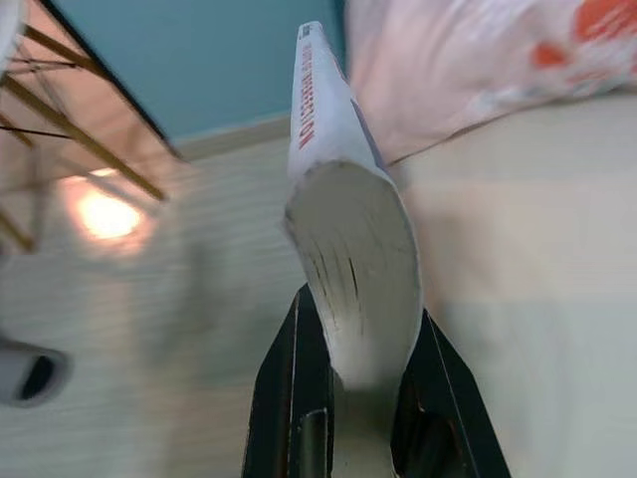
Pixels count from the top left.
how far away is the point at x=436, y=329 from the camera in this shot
about 7.6 cm
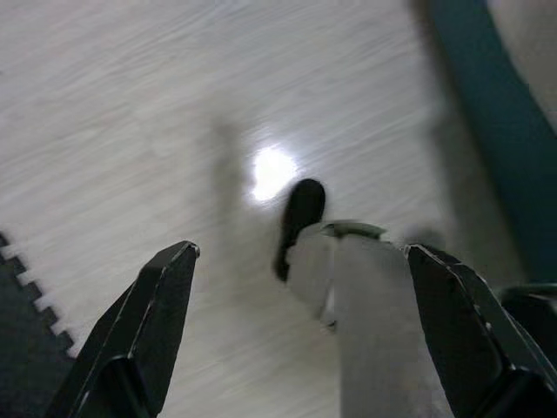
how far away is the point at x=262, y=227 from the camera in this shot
about 63.5 cm
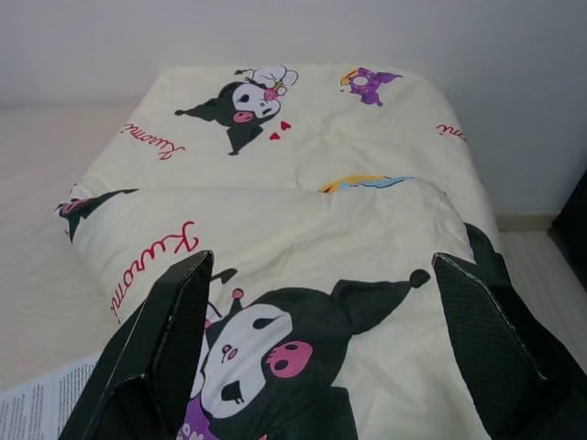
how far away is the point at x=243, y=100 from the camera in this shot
about 74.2 cm
